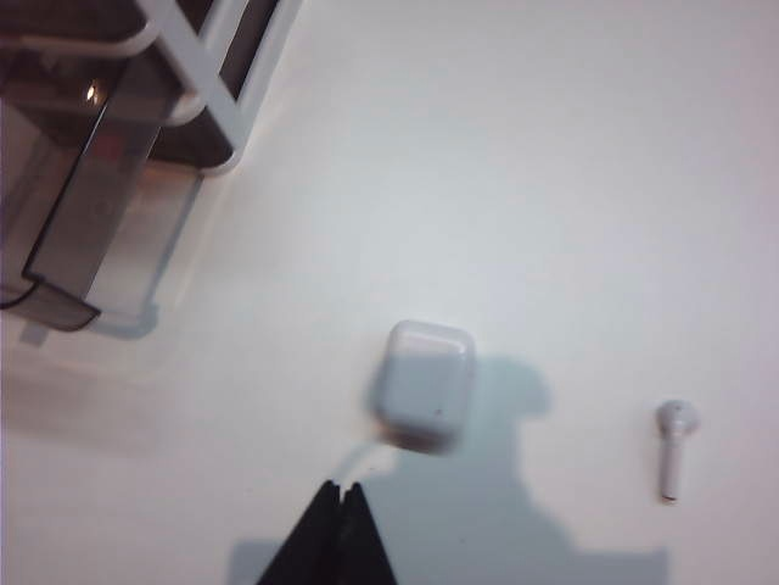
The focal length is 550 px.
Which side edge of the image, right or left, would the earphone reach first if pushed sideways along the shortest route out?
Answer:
right
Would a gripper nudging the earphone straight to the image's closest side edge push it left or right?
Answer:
right
